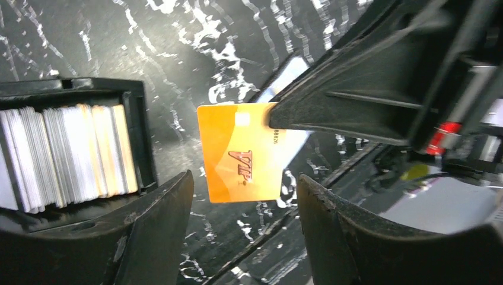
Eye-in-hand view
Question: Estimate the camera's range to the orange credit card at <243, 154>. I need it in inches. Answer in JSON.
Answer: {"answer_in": 7}

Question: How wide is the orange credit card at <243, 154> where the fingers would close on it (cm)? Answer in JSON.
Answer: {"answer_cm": 5}

